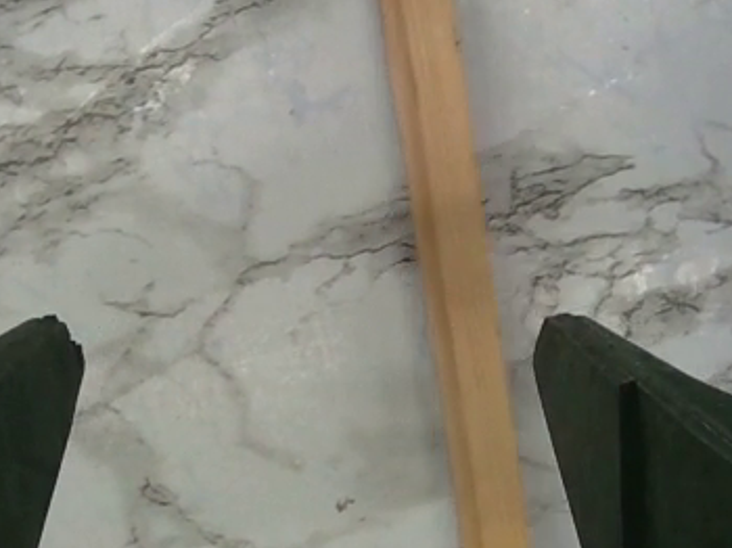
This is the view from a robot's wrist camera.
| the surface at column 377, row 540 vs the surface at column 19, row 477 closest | the surface at column 19, row 477 |
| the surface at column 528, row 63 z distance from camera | 262 mm |
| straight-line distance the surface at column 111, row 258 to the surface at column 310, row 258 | 70 mm |
